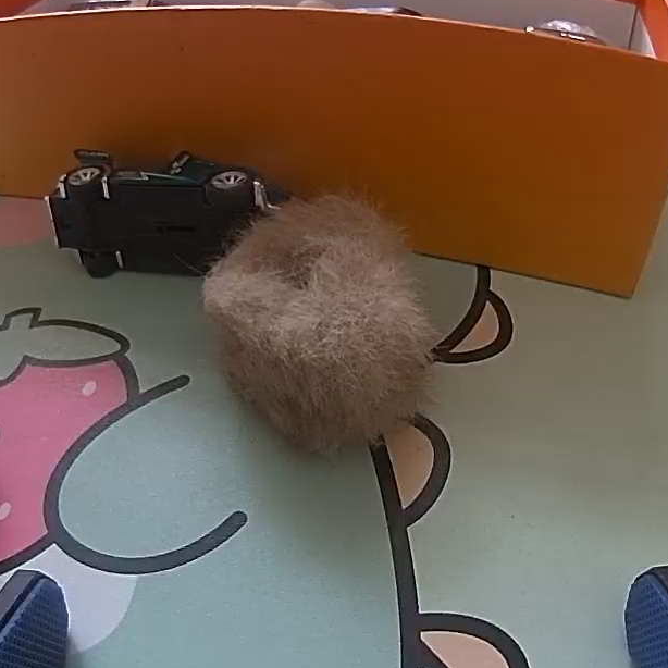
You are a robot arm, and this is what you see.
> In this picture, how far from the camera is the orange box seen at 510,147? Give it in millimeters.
145 mm
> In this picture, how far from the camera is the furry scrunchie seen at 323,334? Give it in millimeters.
119 mm
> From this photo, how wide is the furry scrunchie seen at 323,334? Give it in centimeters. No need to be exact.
4 cm
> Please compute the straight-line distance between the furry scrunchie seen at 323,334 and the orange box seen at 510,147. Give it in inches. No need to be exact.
3 in
